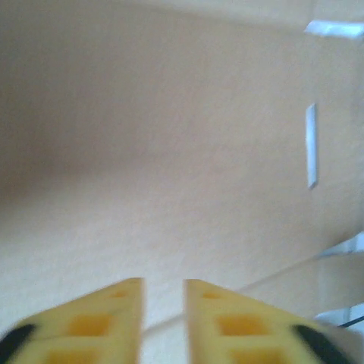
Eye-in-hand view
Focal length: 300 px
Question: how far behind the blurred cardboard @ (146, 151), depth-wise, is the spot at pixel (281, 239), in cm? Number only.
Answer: 6.1

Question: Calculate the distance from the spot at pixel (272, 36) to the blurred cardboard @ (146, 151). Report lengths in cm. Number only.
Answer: 11.6

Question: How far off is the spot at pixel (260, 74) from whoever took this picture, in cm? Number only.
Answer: 18.8

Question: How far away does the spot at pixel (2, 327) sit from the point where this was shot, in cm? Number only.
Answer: 11.6

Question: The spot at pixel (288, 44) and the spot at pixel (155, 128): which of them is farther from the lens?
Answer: spot at pixel (288, 44)

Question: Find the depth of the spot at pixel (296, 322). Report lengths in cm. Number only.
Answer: 6.7

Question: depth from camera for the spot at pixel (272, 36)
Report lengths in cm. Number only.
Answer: 19.1

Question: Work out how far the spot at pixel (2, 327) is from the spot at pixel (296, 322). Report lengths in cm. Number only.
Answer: 11.4

